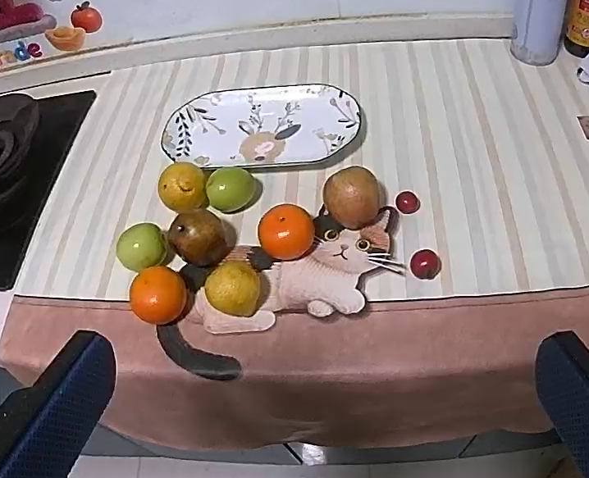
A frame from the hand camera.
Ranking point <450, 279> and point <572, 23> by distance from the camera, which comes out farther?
point <572, 23>
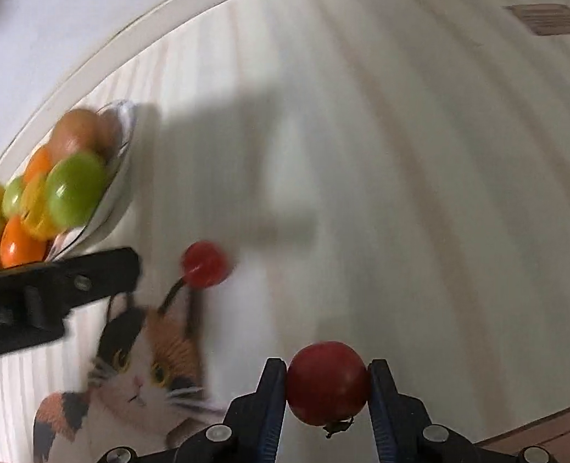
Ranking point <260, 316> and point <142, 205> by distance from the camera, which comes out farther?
point <142, 205>
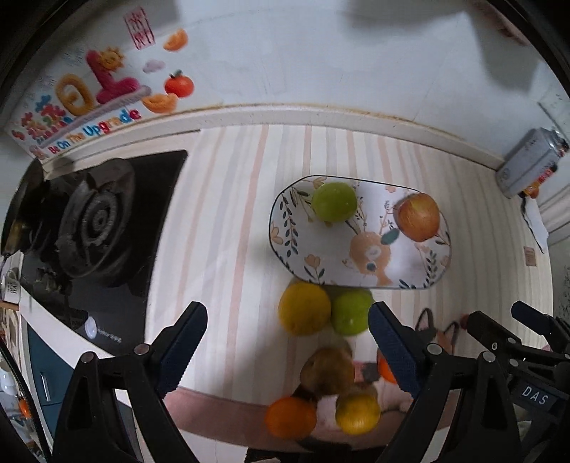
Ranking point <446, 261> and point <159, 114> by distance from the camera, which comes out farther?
point <159, 114>
